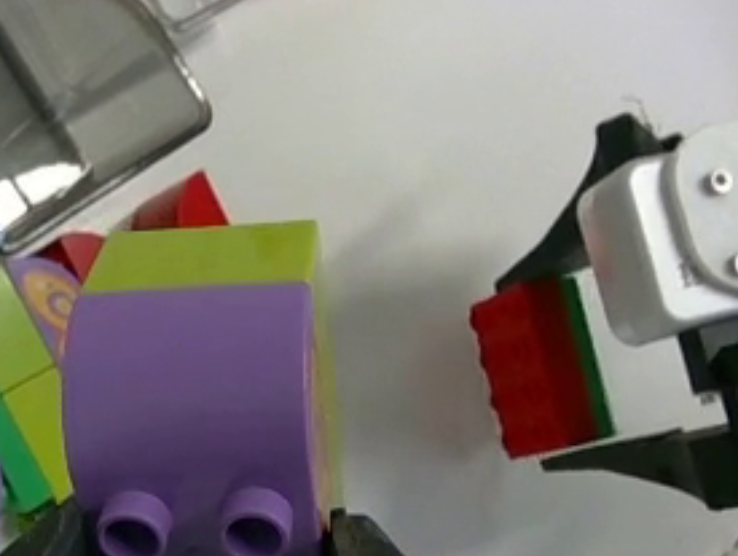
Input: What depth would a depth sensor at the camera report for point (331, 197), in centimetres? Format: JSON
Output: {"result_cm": 40.8}
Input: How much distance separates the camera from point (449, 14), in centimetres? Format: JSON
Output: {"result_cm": 47.3}
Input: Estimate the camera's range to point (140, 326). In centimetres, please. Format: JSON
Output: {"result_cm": 13.4}
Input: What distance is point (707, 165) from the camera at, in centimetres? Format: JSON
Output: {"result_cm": 25.7}
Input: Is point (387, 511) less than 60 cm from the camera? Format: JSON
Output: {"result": true}
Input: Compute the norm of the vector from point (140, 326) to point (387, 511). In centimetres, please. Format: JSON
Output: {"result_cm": 27.5}
